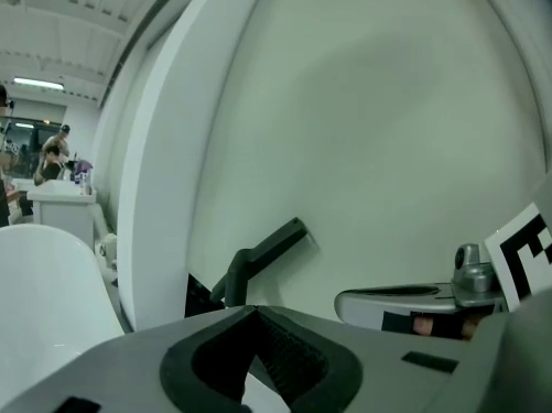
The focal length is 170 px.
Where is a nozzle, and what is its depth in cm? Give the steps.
Pixel: (261, 256)
Endpoints: (223, 298), (295, 217)
Size in pixels = √((295 − 223)² + (298 − 217)²) = 108 px
Real size ≈ 19.2 cm
Distance = focal length × real size ÷ size in pixels = 170 × 19.2 ÷ 108 = 30.2 cm
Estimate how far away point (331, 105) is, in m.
0.26
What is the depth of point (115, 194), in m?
1.22
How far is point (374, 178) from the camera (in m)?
0.22
